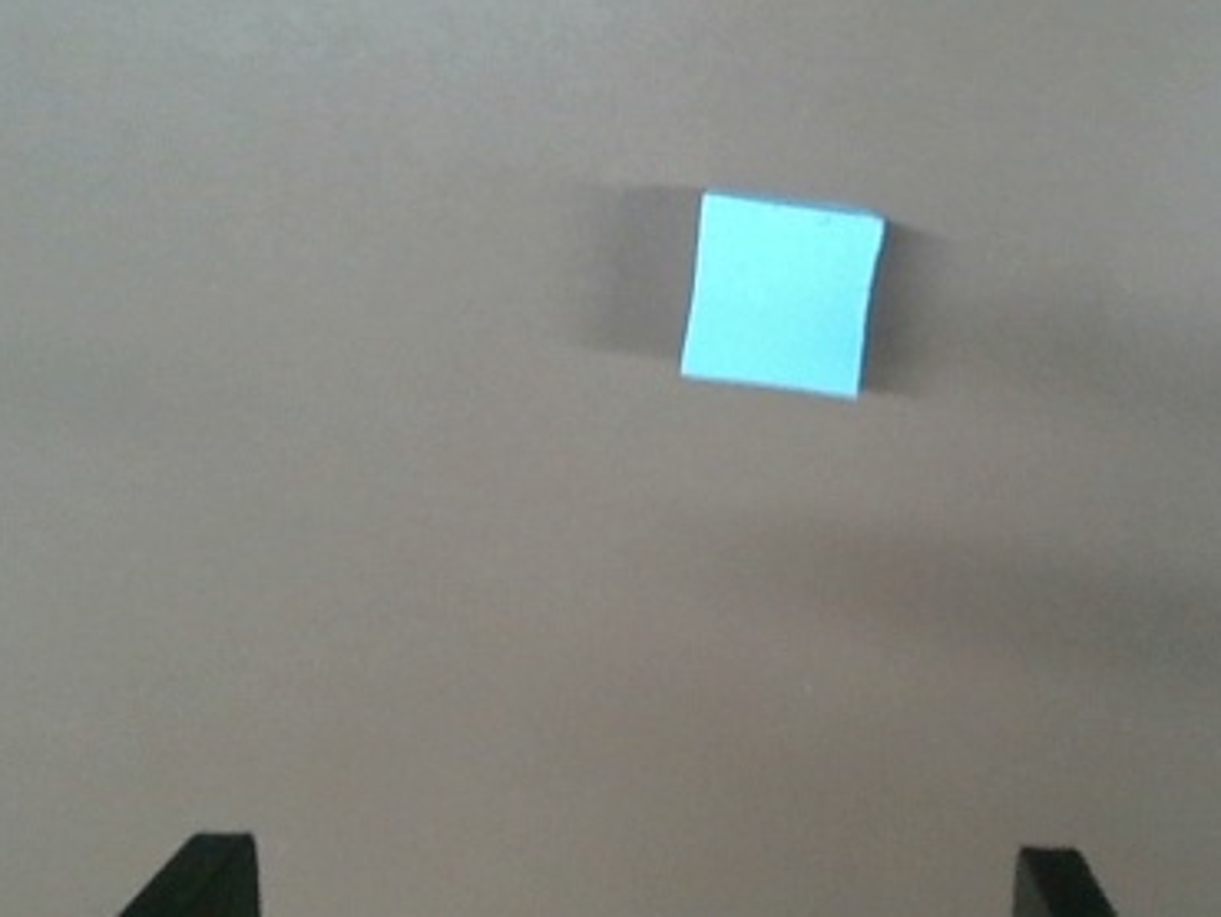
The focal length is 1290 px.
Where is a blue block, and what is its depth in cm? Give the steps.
Location: (785, 273)
Edge pixels: (771, 385), (795, 202)
Size in pixels = √((795 − 771)² + (385 − 202)²) = 185 px
Actual size ≈ 6.0 cm
Distance = focal length × actual size ÷ size in pixels = 1290 × 6.0 ÷ 185 = 41.8 cm
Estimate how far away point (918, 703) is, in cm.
50.5
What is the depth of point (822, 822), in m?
0.517
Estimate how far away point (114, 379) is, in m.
0.486
